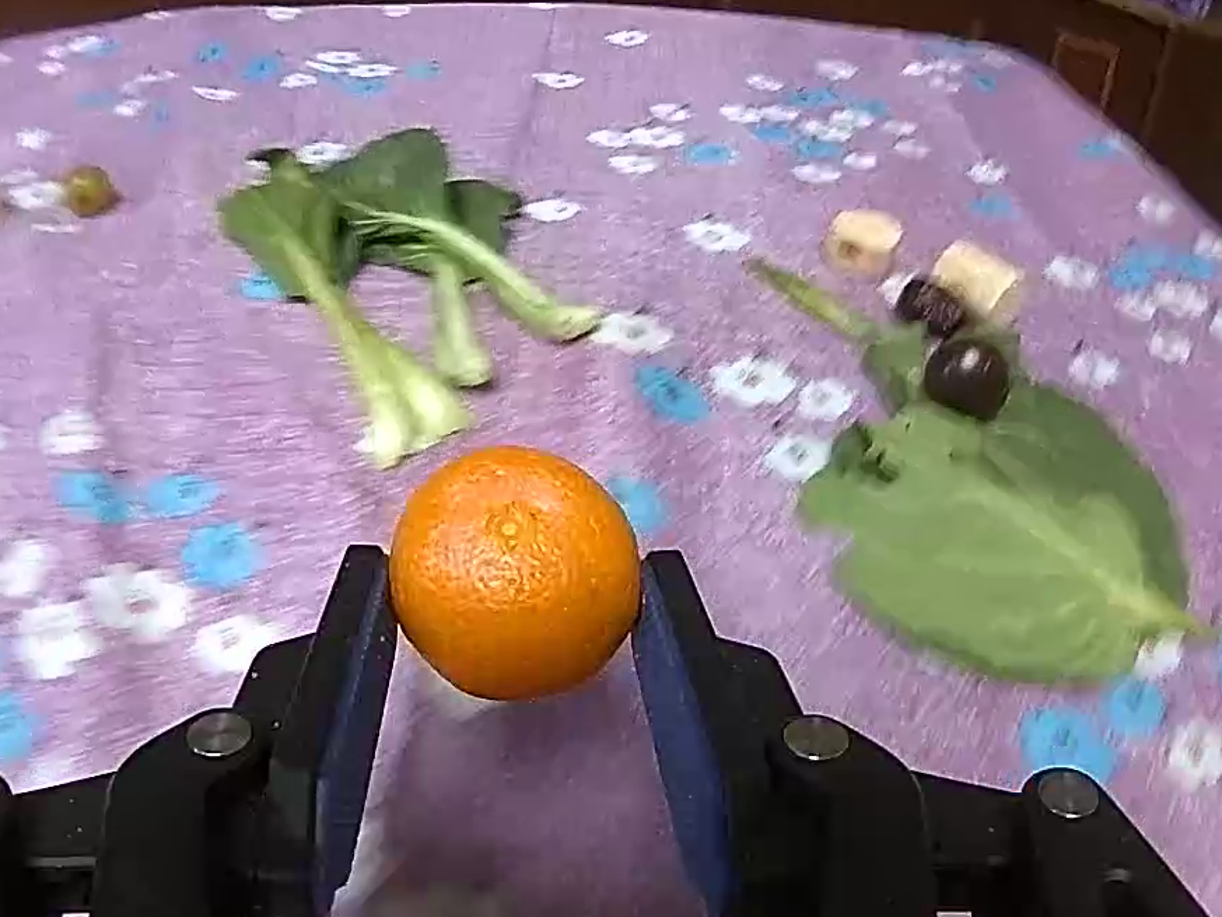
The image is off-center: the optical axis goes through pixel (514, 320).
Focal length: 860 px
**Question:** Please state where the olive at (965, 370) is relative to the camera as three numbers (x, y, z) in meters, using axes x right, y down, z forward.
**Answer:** (0.141, 0.007, 0.236)

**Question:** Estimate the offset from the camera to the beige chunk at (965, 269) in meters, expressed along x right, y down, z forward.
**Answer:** (0.166, -0.028, 0.278)

